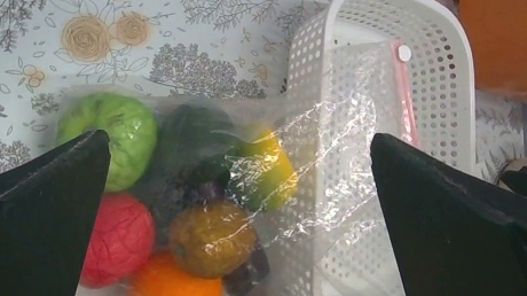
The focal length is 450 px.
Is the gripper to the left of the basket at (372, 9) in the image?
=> Yes
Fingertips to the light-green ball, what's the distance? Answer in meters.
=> 0.185 m
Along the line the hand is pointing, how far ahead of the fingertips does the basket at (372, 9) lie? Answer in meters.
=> 0.303 m
